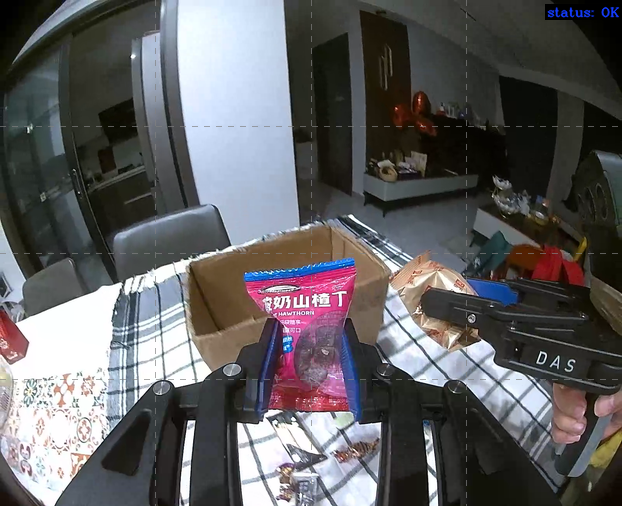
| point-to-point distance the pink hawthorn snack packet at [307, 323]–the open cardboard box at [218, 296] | 28.5 cm. |
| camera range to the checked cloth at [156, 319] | 42.2 cm. |
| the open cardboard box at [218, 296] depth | 35.4 cm. |
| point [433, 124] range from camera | 203.8 cm. |
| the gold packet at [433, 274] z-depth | 14.0 cm. |
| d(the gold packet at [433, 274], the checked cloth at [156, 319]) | 50.3 cm. |
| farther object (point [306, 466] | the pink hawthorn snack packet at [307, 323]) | Point [306, 466]. |
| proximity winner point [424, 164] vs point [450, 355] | Point [450, 355]. |
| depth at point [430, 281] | 13.8 cm. |
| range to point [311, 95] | 284.0 cm. |
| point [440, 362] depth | 31.6 cm. |
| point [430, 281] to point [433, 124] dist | 277.8 cm. |
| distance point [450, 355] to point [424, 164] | 258.2 cm. |
